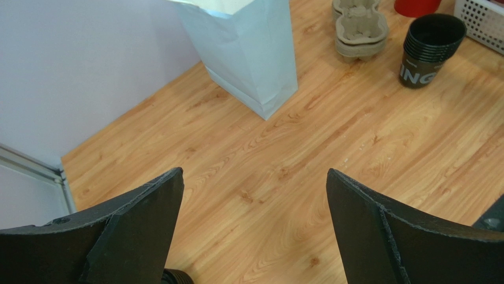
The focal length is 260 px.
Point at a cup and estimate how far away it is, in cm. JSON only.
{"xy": [436, 32], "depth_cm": 48.8}
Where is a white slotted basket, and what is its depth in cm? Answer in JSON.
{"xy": [482, 14], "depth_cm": 51.4}
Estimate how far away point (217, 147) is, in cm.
58.4
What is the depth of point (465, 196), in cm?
43.0
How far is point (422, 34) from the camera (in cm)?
49.8
